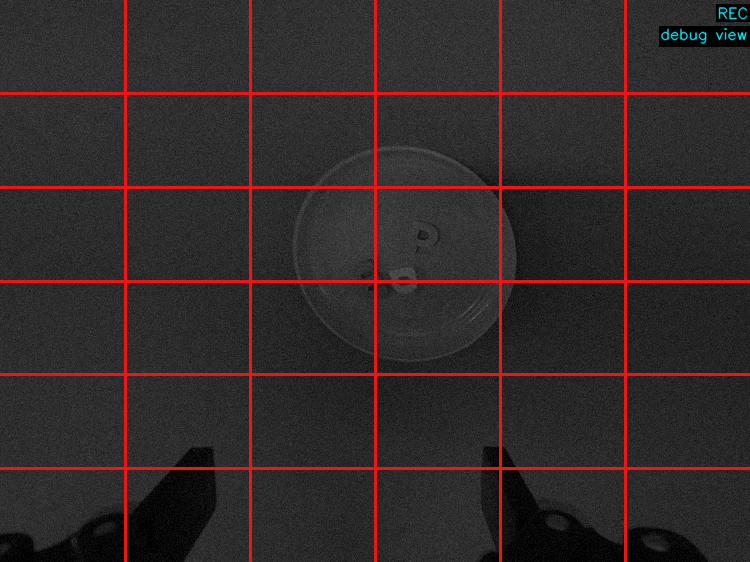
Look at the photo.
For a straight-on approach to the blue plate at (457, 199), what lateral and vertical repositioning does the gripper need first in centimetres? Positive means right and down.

[7.7, -11.6]

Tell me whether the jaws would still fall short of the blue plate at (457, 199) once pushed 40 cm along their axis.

no

